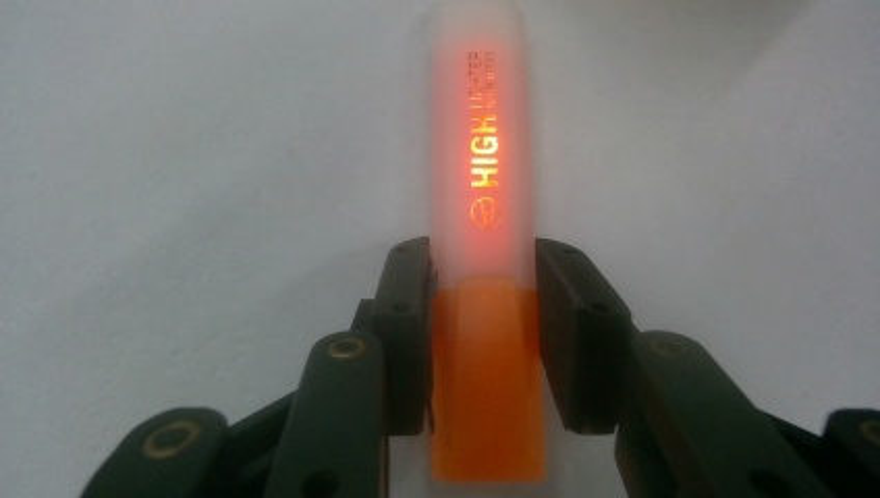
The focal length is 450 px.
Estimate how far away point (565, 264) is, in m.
0.086
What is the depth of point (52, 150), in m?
0.116
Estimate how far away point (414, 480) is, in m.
0.091
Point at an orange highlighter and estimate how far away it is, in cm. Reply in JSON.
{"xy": [486, 440], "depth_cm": 7.8}
